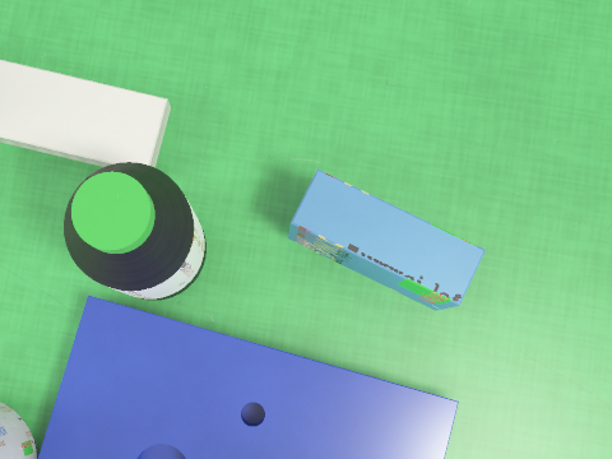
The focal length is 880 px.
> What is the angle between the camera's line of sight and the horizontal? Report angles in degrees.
about 82°
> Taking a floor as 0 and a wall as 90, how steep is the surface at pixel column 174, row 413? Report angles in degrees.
about 0°
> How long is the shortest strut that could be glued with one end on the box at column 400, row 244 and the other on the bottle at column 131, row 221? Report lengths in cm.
about 4.3 cm
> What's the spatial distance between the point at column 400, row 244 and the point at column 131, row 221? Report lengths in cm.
about 13.1 cm
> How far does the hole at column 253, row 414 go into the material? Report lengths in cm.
about 1.9 cm
